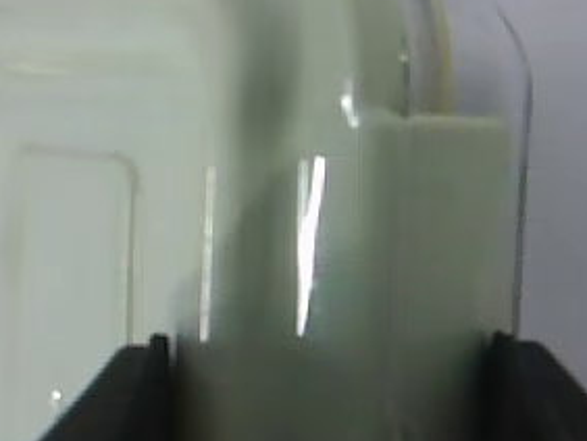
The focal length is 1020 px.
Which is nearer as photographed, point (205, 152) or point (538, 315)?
point (205, 152)

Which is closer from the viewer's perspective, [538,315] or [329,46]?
[329,46]

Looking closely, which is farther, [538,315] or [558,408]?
[538,315]

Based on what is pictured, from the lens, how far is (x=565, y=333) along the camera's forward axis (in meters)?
0.16

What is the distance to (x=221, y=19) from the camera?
0.361 ft

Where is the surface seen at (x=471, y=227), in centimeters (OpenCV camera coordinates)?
(1.9, 0.1, 10.9)

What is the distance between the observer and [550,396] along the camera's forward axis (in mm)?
100

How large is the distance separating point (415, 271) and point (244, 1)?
0.112ft

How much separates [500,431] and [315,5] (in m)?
0.05

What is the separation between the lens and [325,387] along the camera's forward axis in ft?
0.35

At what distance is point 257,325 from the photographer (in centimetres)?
10.9

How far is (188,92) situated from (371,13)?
2.4cm

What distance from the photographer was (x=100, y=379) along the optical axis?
10.6cm

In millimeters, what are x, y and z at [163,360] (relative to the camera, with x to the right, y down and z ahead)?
(-14, 15, 111)

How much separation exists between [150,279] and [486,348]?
40 mm

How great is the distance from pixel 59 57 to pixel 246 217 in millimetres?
43

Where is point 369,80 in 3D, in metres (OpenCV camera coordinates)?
(0.008, -0.014, 0.102)

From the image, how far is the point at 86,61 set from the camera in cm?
13.2

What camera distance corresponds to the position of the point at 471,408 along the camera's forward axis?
11.3 centimetres

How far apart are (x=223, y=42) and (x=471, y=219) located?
33mm

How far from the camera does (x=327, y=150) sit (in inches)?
4.10
